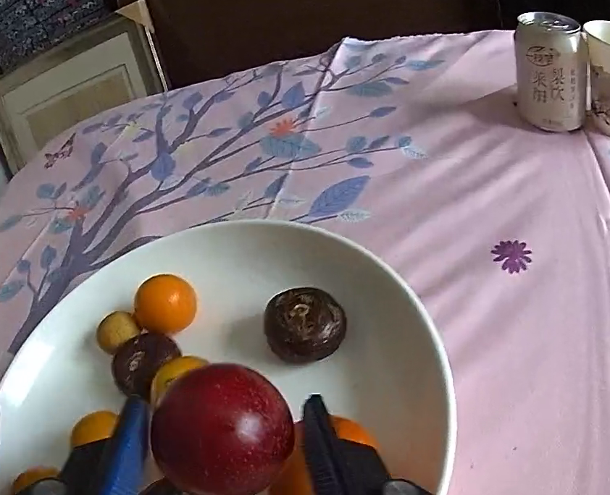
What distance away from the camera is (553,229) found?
0.256 meters

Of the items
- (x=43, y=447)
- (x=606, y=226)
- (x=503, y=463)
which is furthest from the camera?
(x=606, y=226)

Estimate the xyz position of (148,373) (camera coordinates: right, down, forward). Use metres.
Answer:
(-0.081, 0.065, 0.216)

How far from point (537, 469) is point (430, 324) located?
0.084m

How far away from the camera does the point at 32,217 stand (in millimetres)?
440

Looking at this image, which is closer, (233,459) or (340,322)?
(233,459)

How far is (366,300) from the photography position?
0.718 feet

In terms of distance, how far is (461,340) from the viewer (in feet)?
0.720

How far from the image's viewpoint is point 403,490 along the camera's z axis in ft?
0.241

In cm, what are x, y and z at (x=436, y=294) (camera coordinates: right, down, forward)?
(7.5, 2.5, 24.4)

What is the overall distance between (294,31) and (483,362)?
1023 mm

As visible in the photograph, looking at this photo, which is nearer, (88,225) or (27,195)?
(88,225)

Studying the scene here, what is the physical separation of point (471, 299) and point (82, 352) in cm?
24.0

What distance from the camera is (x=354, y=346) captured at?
21.6 centimetres

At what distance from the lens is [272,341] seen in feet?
0.728

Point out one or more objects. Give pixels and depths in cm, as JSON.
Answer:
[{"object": "plate", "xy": [405, 330], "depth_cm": 19.6}, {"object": "red plum", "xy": [220, 431], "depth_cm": 9.9}, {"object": "drink can", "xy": [548, 72], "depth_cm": 29.5}]

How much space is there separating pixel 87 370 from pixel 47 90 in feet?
3.972

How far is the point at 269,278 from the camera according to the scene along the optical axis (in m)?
0.258
